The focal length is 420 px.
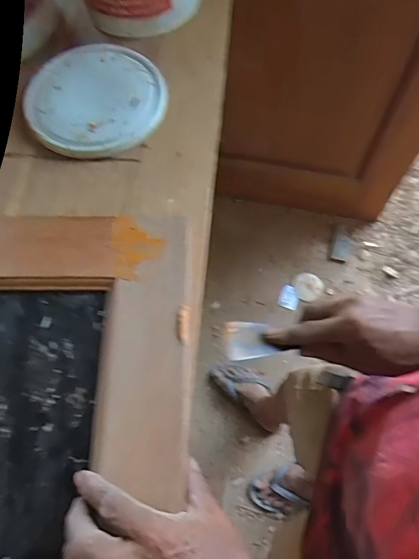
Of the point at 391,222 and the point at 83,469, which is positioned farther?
the point at 391,222

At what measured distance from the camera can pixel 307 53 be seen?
1025 millimetres

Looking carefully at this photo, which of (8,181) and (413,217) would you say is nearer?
(8,181)

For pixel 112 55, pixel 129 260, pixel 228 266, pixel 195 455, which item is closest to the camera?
pixel 129 260

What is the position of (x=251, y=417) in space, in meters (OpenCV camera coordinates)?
(0.120, 0.393, 1.204)

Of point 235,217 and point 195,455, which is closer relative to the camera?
point 195,455

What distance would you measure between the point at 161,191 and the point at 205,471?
0.915 m

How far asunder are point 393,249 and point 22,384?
1.293m

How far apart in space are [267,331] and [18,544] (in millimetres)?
289

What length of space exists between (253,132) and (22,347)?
1054 mm

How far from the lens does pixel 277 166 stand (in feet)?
4.470

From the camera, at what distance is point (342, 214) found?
1501mm

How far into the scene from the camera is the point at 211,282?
1.393 meters

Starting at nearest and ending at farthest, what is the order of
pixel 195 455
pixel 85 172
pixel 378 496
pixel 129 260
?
pixel 378 496 < pixel 129 260 < pixel 85 172 < pixel 195 455

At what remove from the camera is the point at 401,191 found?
149.4cm

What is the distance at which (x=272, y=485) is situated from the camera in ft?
3.727

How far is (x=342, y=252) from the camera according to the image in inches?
55.80

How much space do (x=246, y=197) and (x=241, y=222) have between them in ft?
0.319

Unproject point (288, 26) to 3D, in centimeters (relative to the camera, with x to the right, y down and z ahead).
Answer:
(18.0, -57.8, 97.1)

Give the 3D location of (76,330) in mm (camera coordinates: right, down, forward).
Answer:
(-130, 50, 416)

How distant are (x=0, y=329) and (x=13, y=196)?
6.75 inches

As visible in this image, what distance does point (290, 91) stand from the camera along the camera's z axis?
1140 millimetres

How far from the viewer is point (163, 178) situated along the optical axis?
0.501 meters
